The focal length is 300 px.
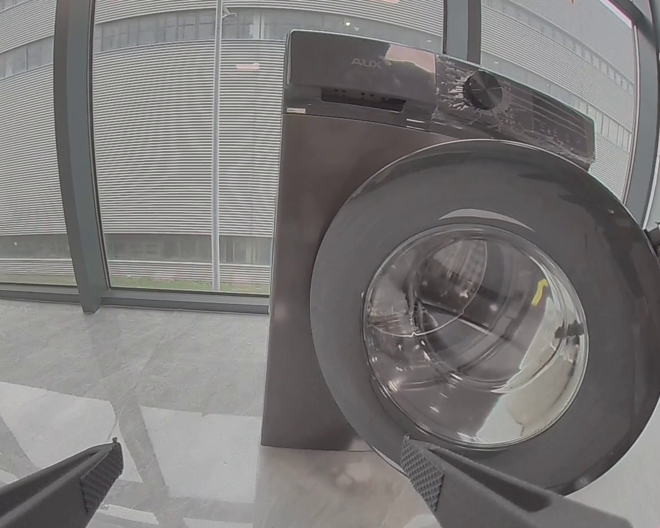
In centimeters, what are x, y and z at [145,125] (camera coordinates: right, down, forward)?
(-67.8, -56.1, 96.6)

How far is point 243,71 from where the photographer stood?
3.219ft

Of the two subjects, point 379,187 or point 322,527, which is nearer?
point 379,187

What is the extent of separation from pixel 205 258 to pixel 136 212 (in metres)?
0.358

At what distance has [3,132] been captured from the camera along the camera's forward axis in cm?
76.7

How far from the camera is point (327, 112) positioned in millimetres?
406

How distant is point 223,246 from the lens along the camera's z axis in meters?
1.193

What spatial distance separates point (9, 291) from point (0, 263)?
0.165 meters

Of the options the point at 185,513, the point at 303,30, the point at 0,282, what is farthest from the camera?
the point at 0,282

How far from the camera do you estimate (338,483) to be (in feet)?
1.927

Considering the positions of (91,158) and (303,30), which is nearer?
(303,30)

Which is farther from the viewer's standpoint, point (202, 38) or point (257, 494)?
point (202, 38)

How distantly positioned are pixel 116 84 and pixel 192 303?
965mm

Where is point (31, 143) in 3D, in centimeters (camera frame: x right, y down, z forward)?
(-120.8, -56.9, 82.8)

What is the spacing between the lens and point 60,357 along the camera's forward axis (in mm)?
728

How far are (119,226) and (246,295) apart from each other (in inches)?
25.22

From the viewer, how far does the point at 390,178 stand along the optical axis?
0.400m

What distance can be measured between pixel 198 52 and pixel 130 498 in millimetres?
1392

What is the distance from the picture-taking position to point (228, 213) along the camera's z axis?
1.151 metres

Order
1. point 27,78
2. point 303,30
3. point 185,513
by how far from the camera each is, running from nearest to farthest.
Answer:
1. point 303,30
2. point 185,513
3. point 27,78

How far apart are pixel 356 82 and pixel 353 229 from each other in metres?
0.203

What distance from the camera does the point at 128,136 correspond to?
0.964 m

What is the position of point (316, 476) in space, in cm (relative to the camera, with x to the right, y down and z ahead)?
(-0.9, 48.5, 59.4)
